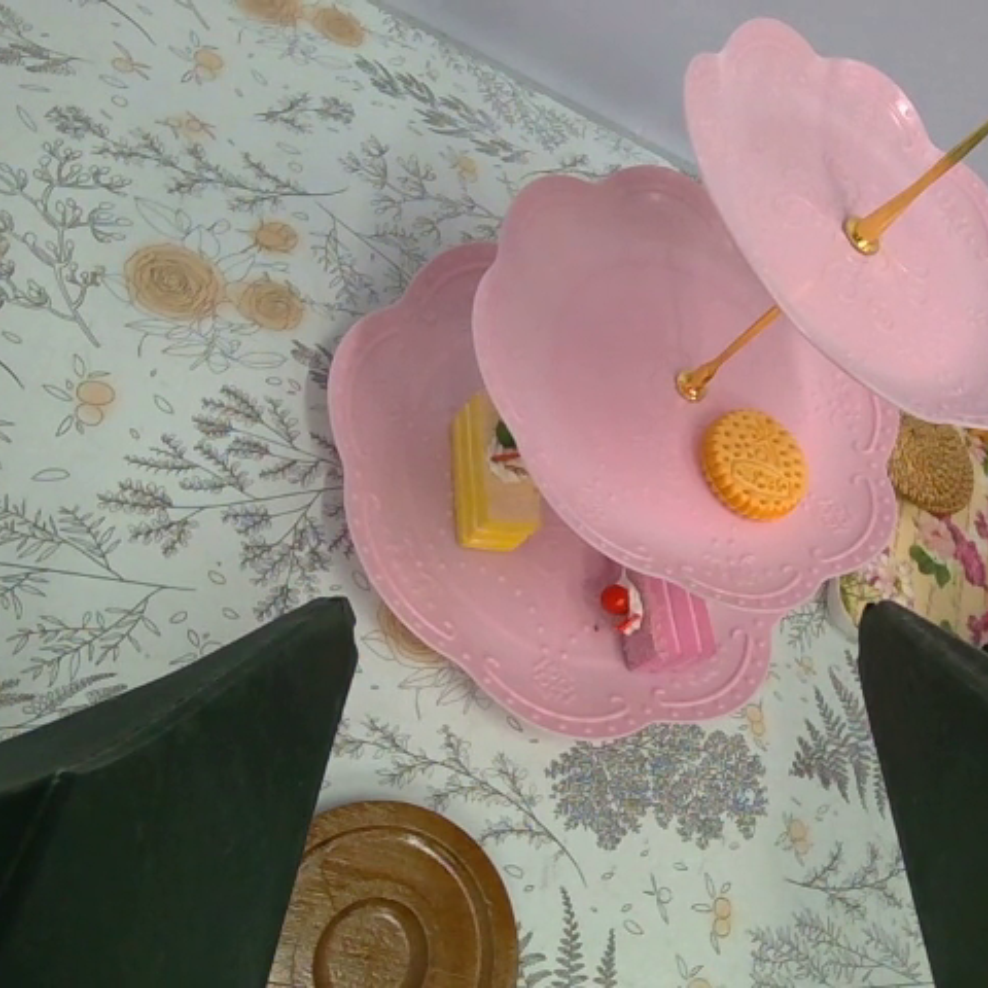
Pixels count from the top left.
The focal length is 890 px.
Measured left/right from the fingertips, the yellow biscuit at <752, 457> sits 5.5 cm to the right.
Measured along the approach axis, the fingertips are short of the yellow biscuit at <752, 457> by 16.1 cm.
